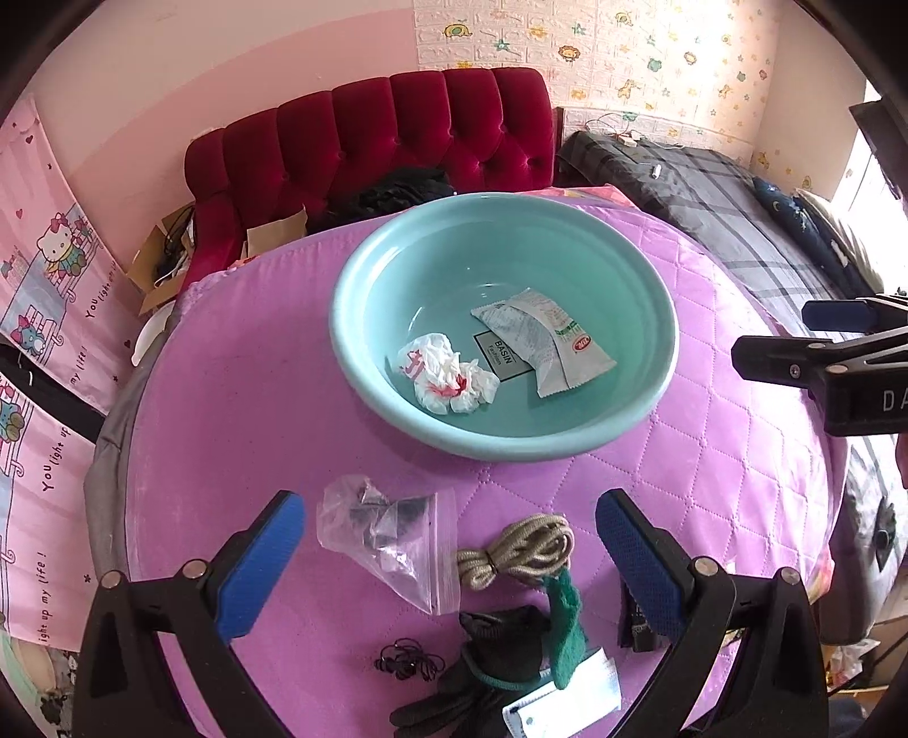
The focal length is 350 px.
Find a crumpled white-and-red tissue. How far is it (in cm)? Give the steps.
Location: (446, 381)
Edge pixels: (404, 346), (478, 407)
Apparent span = √((478 − 404)² + (407 − 346)²) = 96 px
Real span ≈ 7.9 cm
Distance = focal length × real span / apparent span = 350 × 7.9 / 96 = 28.8 cm
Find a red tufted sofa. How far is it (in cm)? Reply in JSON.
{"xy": [386, 137], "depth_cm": 85.5}
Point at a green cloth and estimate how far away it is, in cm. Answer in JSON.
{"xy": [565, 625], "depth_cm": 16.1}
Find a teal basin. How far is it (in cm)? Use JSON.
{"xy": [653, 296], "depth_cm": 24.3}
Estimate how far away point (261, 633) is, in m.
0.21
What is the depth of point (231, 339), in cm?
35.5
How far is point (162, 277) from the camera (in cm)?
82.7
